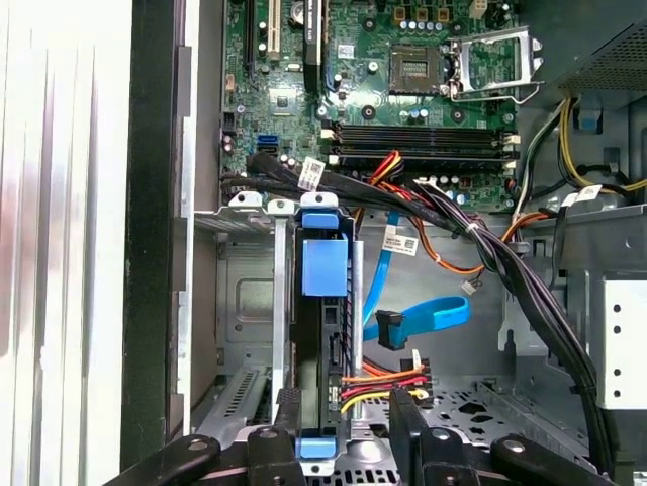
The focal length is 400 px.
Query: Give the depth of the spot at (280, 61) relative to the camera. I need it in millimetres. Answer in JSON.
Result: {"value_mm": 328}
Query: From the viewpoint of this shot, is the motherboard near (404, 91) under 200 mm away? Answer in JSON.
Result: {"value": false}
Query: Determine the additional camera distance of the spot at (93, 64) over the spot at (625, 383). I need it in millimetres. Answer in JSON.
Result: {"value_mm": 154}
Query: Can you tell how far the disk near (327, 304) is from the camera? I need it in millimetres. Answer in JSON.
Result: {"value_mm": 191}
Query: I want the one farther from the camera, the spot at (548, 292) or the spot at (190, 53). Answer in JSON.
Result: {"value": "spot at (548, 292)"}
Query: Is the spot at (575, 256) less than 100 mm from the camera? Answer in JSON.
Result: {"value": false}
